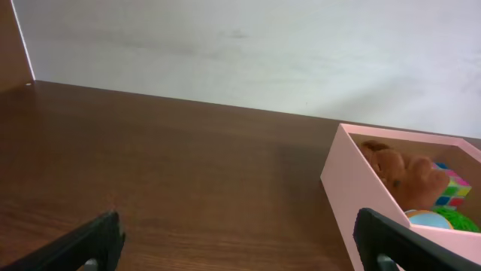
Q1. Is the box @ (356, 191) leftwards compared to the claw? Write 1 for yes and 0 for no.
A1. 0

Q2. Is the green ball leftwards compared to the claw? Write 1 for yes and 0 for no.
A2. 0

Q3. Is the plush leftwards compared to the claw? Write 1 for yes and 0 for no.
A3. 0

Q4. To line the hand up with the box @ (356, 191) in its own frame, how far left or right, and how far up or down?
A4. right 137 mm, then down 116 mm

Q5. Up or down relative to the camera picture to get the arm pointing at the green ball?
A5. down

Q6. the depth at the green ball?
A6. ~304 mm

